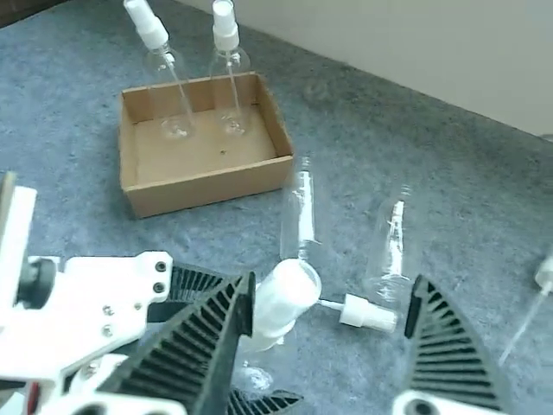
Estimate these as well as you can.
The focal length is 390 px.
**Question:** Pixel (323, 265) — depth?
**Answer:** 34 cm

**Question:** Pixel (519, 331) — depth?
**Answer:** 30 cm

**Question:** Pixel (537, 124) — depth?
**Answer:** 43 cm

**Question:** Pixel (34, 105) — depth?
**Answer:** 46 cm

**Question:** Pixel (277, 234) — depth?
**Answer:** 35 cm

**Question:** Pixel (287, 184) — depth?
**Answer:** 38 cm

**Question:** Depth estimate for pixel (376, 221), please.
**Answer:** 37 cm

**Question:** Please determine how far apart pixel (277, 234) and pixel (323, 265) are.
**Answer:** 5 cm

